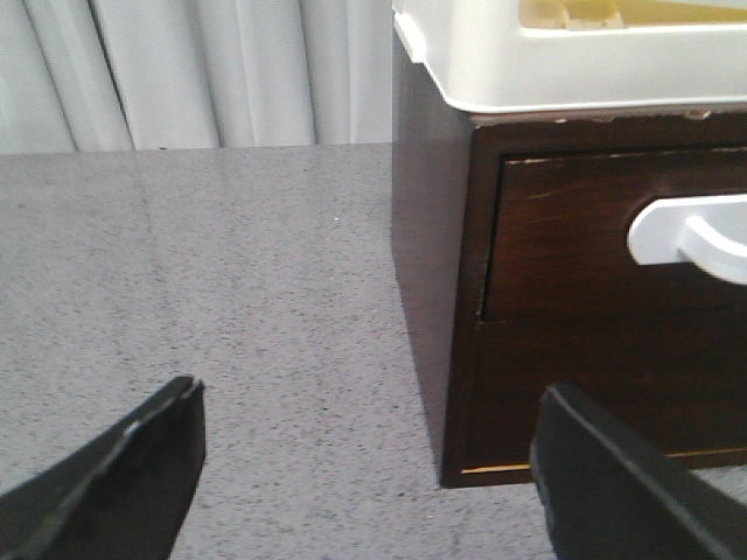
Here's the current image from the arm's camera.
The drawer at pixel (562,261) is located 0.153 m from the end effector's fingertips.
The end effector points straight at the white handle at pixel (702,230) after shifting 0.130 m right and 0.002 m up.
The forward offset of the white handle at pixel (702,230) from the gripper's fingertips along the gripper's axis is 0.116 m.
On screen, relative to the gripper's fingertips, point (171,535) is lower.
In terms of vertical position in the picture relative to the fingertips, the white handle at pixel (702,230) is further up.
